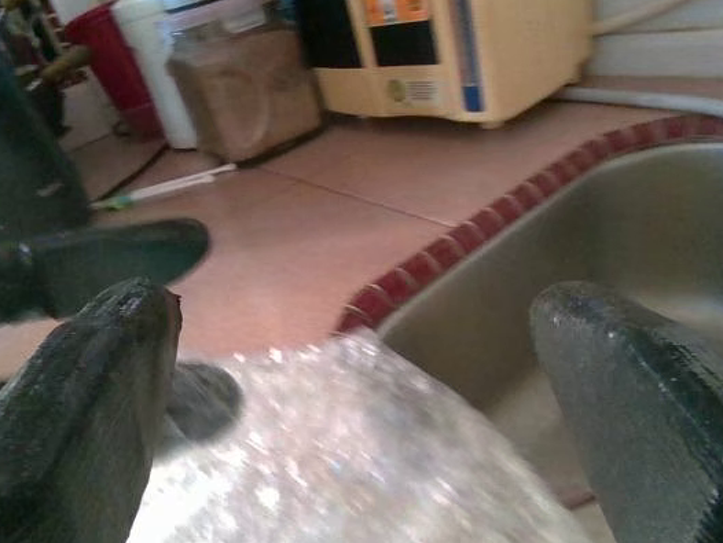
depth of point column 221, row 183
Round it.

about 20 inches

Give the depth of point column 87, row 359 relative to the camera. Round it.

about 3 inches

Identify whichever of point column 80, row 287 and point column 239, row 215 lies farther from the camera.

point column 239, row 215

